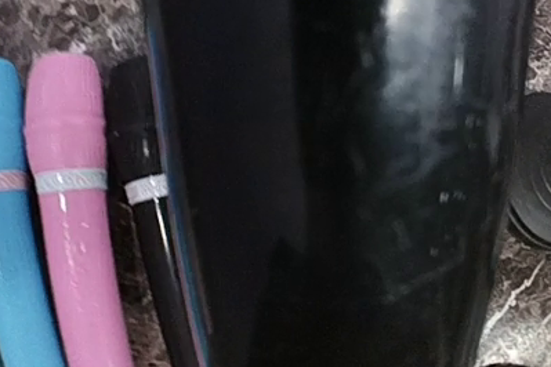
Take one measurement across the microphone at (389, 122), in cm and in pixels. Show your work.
True size ~ 4.2 cm
Endpoints: (159, 122), (515, 122)
Size in pixels = 515 - 159 = 356 px
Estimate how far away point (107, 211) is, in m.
0.211
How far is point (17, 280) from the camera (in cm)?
18.4
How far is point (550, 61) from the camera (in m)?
0.339
